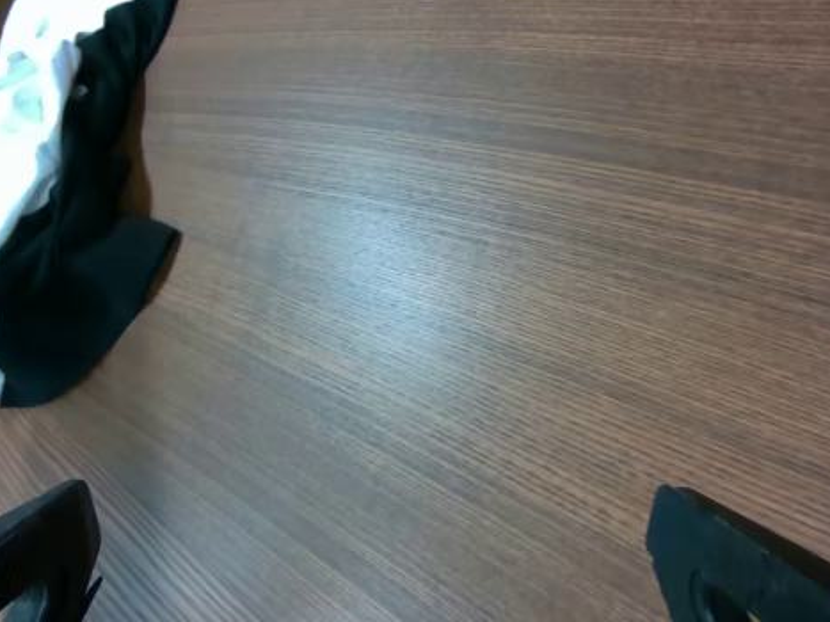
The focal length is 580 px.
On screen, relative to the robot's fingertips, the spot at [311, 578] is lower.
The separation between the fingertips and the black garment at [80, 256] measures 385mm.
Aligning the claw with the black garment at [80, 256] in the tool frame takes 218mm to the left and 69mm down.
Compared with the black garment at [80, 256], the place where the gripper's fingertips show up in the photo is lower.
